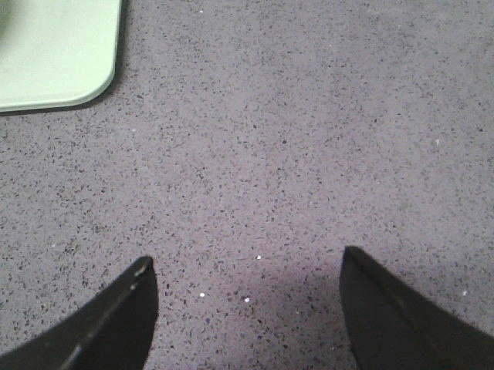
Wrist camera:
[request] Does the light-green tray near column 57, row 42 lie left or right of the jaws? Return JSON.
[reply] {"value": "left"}
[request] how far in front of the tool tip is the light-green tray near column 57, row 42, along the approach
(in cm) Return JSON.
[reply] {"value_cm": 26.6}
